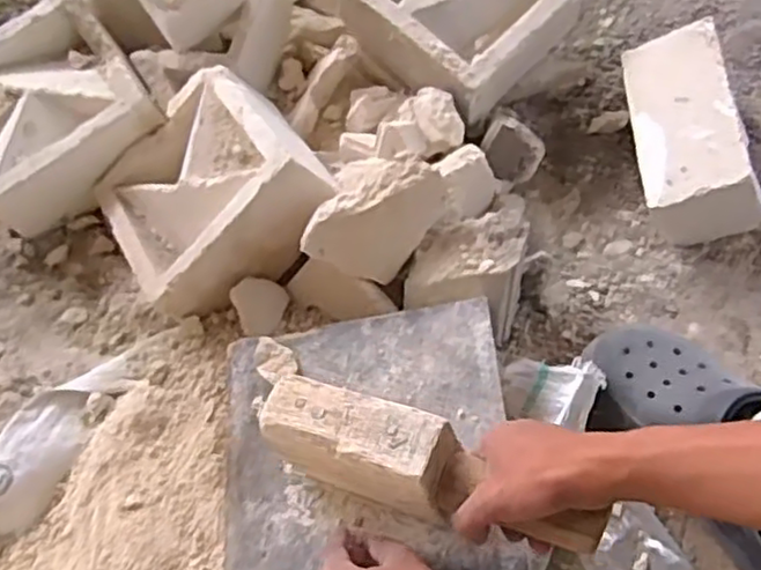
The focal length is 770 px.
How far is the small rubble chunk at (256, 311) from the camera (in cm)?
75.6
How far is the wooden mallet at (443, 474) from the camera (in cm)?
53.7
